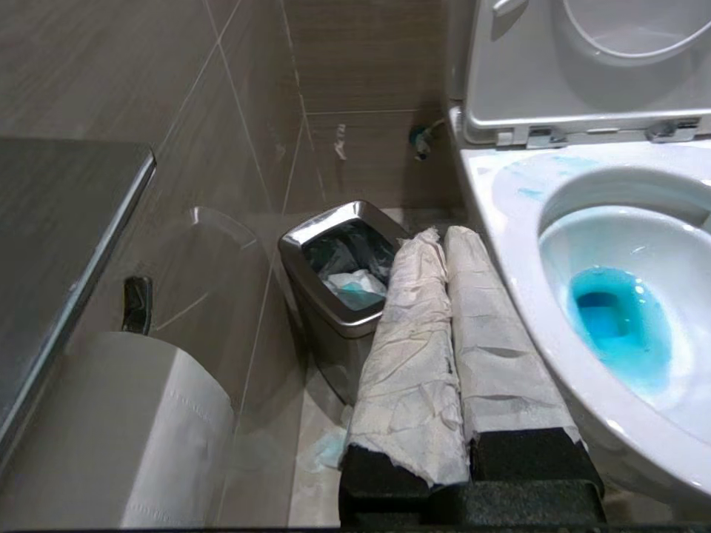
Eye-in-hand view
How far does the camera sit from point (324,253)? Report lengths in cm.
76.4cm
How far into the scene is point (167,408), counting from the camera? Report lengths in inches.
8.9in
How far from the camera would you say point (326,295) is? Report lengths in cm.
65.9cm
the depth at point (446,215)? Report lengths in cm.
116.2cm
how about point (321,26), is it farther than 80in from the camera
nope
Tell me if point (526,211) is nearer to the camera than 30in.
yep
